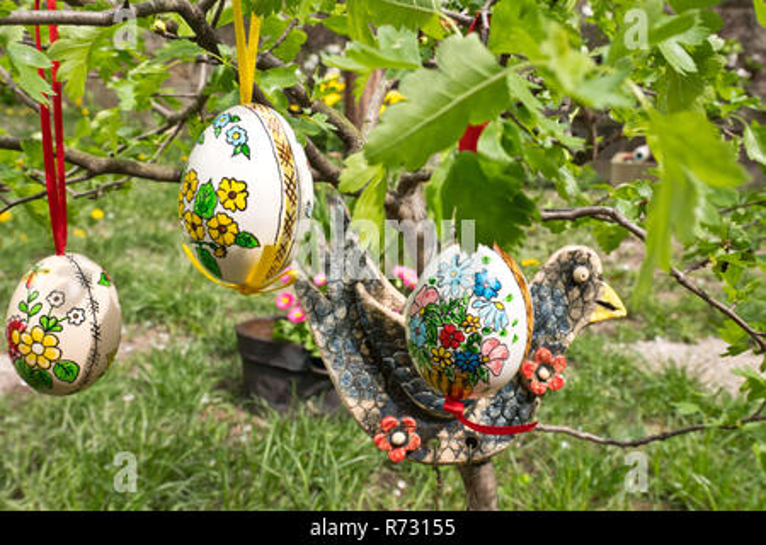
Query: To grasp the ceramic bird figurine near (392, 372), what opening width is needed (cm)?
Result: 11.8
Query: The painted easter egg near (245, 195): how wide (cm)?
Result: 4.7
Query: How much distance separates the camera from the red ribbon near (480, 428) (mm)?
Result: 383
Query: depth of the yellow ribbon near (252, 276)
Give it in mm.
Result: 355
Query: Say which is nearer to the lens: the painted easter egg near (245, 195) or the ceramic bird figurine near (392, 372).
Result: painted easter egg
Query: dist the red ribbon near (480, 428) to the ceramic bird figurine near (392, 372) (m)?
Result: 0.055
